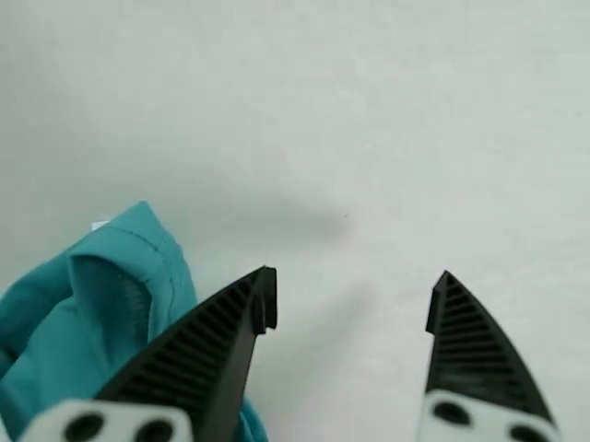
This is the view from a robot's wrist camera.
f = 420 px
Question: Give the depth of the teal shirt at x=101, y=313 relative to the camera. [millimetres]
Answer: ~126 mm.

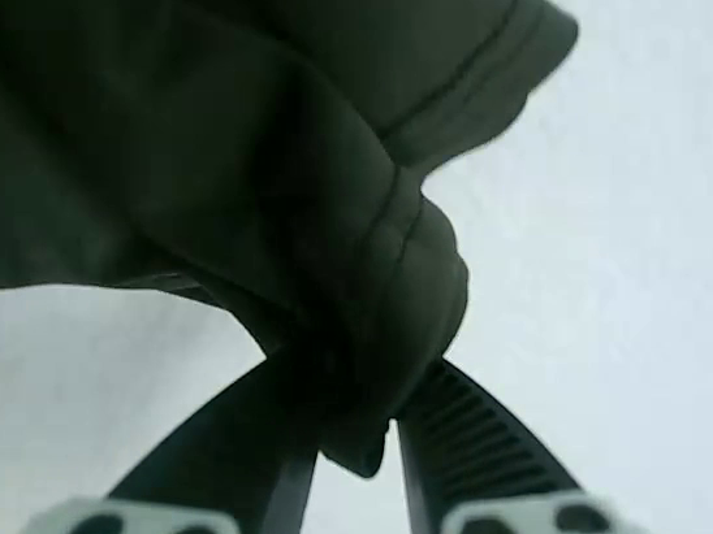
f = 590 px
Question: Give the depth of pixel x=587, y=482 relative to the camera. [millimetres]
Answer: ~201 mm.

